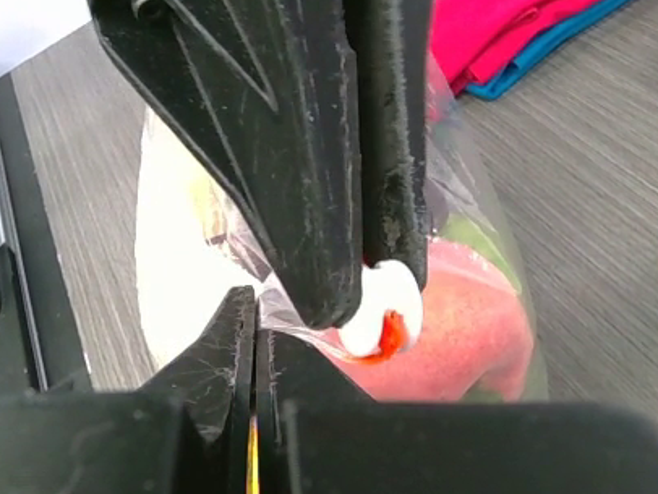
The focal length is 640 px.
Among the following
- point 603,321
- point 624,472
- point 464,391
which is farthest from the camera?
point 603,321

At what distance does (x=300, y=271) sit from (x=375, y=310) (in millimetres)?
14

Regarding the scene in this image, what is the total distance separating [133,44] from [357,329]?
7.0 centimetres

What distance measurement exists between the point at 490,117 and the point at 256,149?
33.4 cm

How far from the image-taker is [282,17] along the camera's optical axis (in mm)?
87

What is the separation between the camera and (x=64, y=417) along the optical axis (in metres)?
0.03

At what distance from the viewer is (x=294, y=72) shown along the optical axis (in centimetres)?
9.0

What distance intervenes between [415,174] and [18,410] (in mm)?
77

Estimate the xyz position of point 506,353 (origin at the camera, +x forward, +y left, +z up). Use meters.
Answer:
(0.188, -0.051, -0.031)

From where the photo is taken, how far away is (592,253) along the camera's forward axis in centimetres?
34.1

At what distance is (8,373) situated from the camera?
407 millimetres

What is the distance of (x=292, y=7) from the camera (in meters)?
0.09

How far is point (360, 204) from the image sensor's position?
101 millimetres

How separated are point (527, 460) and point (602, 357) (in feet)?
0.99

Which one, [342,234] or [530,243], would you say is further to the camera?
[530,243]

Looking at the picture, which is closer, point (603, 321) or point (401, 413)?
point (401, 413)

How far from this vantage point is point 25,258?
1.585ft

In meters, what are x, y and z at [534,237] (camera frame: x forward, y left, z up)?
(0.356, -0.111, 0.006)

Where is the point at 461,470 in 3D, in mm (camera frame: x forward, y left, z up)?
(33, -7, -11)

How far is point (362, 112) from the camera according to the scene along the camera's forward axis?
0.325ft

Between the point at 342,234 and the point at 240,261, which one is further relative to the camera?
the point at 240,261

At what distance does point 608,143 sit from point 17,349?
397mm

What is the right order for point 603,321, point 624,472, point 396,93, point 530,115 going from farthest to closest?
point 530,115 → point 603,321 → point 396,93 → point 624,472
